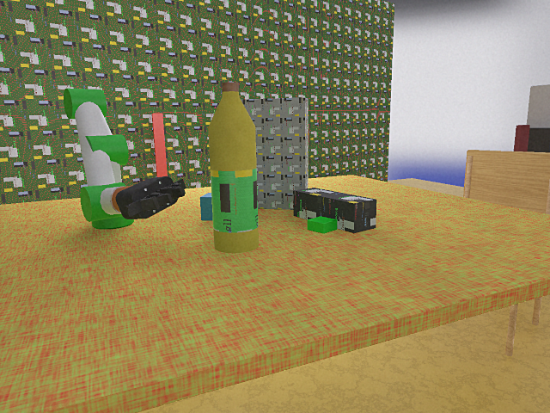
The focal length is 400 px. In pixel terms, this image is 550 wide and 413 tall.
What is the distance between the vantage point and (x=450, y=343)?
6.106 ft

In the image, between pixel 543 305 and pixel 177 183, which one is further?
pixel 543 305

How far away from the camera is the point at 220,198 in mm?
744

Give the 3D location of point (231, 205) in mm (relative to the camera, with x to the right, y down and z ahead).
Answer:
(-80, -2, 740)

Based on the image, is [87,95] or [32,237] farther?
[87,95]

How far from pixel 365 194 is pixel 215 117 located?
28.24 inches

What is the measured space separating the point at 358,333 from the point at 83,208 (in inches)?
25.44

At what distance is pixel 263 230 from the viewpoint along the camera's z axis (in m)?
0.915

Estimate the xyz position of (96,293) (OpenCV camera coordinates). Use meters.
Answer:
(-0.261, 0.128, 0.591)

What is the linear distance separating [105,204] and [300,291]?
18.15 inches

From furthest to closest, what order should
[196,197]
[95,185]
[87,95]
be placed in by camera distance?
1. [196,197]
2. [87,95]
3. [95,185]

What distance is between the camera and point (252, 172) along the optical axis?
2.453 ft

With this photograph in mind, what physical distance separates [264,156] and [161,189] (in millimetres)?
409

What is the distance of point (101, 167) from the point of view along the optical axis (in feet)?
2.894

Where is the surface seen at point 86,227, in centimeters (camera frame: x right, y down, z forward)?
(-45.2, 5.0, 96.8)

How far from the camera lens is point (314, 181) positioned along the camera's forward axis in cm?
159.8

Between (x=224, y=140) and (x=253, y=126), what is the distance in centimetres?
6.1

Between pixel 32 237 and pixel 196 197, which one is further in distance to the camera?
pixel 196 197

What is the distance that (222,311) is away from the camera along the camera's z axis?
0.530 m

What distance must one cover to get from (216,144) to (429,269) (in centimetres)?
42.3

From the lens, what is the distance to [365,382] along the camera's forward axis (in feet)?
5.251

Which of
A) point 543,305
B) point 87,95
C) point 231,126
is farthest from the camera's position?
point 543,305

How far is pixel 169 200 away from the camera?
0.703m
